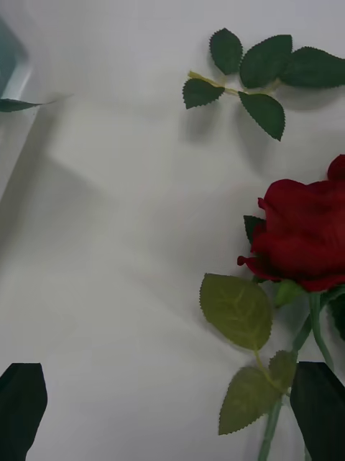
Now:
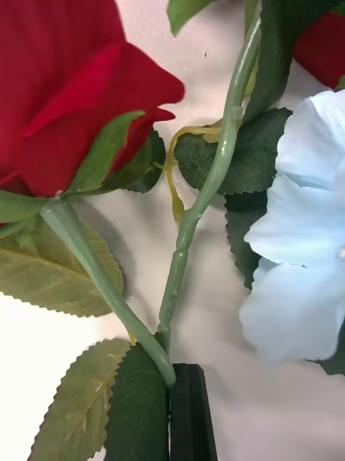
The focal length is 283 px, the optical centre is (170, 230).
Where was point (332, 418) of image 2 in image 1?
out of view
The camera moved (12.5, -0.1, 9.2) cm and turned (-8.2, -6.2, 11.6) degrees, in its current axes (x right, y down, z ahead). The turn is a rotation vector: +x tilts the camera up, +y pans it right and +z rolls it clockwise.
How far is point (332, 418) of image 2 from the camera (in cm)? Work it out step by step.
Same point in image 1: out of view, so can't triangulate
Depth by eye ≈ 10.9 cm
